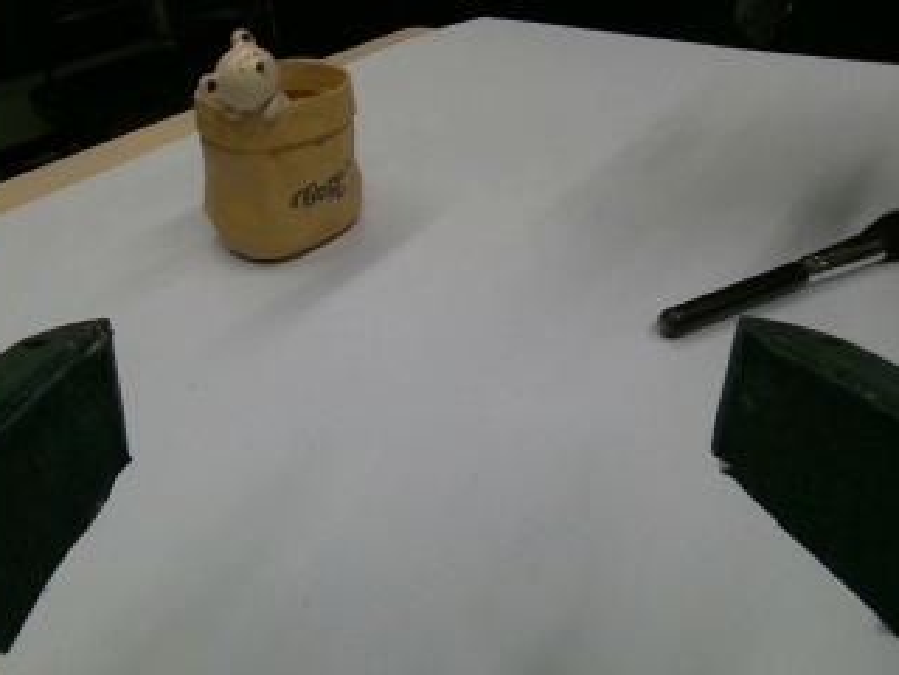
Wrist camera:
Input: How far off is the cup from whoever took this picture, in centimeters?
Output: Roughly 27.9 cm.
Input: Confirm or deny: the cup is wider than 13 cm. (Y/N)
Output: N
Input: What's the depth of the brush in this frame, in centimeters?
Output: About 25.9 cm from the camera.
